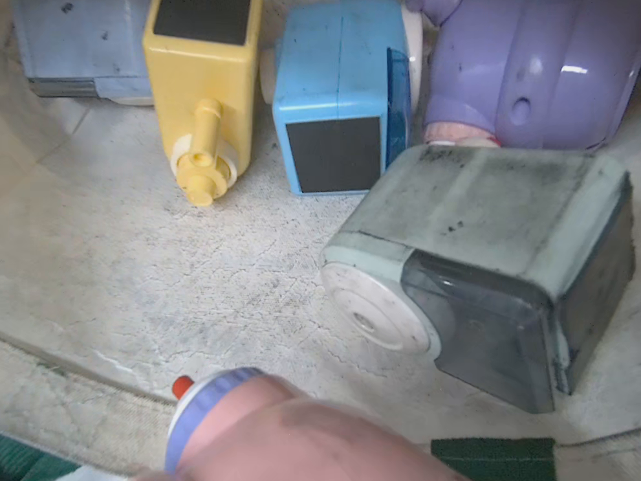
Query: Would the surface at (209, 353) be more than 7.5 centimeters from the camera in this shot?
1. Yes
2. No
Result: 1
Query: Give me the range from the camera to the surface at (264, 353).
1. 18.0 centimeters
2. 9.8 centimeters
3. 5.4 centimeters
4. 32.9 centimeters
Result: 1
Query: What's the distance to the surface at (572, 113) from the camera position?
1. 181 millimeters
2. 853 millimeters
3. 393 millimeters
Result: 1
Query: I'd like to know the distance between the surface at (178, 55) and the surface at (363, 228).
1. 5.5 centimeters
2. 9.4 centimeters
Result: 2
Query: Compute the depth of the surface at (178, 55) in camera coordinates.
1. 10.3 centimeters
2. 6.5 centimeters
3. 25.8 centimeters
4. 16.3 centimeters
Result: 4
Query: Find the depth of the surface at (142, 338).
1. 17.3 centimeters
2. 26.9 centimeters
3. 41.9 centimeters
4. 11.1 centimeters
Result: 1
